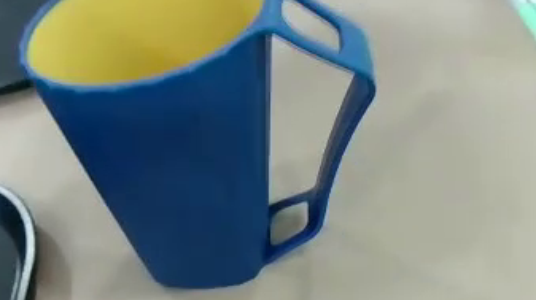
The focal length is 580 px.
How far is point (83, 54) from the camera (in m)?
0.192
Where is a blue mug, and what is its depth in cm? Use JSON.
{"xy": [170, 143], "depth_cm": 16.1}
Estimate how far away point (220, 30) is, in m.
0.203
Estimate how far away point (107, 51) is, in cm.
20.1
